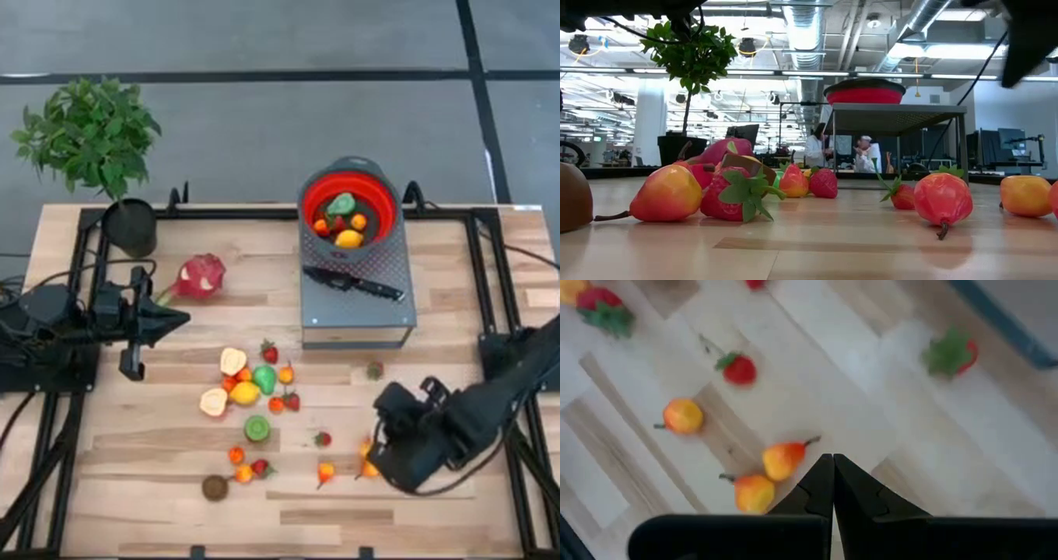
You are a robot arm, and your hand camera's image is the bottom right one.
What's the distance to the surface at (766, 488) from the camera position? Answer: 0.202 metres
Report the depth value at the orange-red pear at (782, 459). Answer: 0.193 metres
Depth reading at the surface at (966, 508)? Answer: 0.209 metres
